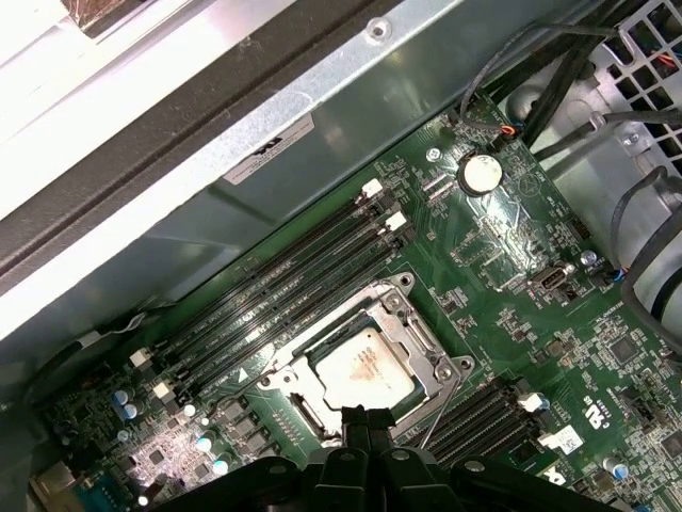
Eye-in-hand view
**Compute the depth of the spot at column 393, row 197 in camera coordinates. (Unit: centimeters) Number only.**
22.8

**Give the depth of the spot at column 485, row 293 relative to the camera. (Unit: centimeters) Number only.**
22.8

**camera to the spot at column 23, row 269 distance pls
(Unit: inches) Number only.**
3.2

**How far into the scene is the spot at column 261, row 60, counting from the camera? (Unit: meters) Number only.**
0.080

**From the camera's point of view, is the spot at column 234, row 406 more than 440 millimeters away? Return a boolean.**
False

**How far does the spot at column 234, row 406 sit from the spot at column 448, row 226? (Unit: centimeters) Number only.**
14.9

